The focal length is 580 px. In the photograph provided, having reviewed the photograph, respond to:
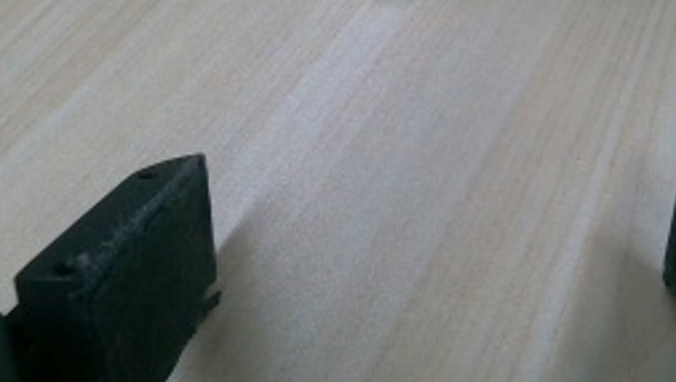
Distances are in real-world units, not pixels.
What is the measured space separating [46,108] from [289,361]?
0.074 meters

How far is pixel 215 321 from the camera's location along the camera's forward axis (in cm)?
10.3

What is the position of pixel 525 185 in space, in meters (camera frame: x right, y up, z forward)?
(0.036, 0.001, 0.109)

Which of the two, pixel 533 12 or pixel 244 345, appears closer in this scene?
pixel 244 345

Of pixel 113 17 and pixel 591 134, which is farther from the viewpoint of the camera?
pixel 113 17

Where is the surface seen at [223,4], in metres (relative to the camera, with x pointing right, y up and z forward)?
(-0.026, 0.043, 0.133)

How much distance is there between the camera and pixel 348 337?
10.0 centimetres

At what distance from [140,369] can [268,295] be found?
0.122 feet

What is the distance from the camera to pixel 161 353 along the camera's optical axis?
74 mm

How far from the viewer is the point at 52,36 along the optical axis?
132 mm

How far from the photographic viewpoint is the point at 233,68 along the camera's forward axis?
12.5 centimetres

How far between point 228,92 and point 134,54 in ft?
0.078

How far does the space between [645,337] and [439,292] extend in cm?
3.6

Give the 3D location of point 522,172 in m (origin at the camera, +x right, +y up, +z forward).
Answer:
(0.036, 0.004, 0.110)

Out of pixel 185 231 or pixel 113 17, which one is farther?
pixel 113 17

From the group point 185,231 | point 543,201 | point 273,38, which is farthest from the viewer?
point 273,38

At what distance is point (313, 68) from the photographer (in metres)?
0.124

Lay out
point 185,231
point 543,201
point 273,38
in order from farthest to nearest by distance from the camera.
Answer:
point 273,38
point 543,201
point 185,231

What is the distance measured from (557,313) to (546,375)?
0.010m

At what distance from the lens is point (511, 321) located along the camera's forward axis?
99 mm

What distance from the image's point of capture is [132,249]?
6.8 centimetres

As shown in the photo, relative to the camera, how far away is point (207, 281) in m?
0.090
